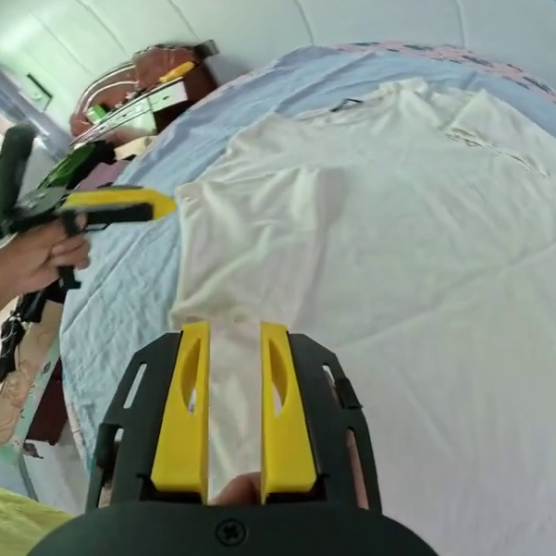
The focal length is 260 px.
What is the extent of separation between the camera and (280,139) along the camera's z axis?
398 mm

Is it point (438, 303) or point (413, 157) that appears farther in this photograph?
point (413, 157)

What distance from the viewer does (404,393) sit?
165 millimetres

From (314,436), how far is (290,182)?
312 millimetres

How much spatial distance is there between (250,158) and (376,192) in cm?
21.3

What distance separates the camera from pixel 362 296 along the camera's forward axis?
217mm

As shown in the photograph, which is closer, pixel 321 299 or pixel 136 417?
pixel 136 417

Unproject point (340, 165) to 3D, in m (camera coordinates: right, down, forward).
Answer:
(0.082, -0.144, 0.321)

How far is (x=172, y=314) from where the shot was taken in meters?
0.260

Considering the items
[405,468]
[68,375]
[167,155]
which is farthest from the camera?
[167,155]

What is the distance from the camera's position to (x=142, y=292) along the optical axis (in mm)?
319

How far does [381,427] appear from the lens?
0.514 feet

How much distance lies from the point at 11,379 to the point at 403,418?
68.87 inches

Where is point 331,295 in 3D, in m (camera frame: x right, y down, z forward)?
(0.047, 0.014, 0.226)

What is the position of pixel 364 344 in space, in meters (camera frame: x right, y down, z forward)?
(0.069, 0.049, 0.194)

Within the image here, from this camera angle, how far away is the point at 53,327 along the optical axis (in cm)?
105.2

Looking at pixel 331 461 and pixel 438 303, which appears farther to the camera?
pixel 438 303

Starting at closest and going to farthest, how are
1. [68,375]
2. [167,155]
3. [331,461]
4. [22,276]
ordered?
[331,461] → [22,276] → [68,375] → [167,155]

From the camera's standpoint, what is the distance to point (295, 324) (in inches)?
8.63

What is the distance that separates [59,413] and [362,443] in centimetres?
199.7

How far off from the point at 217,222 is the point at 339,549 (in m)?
0.335

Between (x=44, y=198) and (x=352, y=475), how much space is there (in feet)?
1.029

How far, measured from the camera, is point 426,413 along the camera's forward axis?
0.152 metres
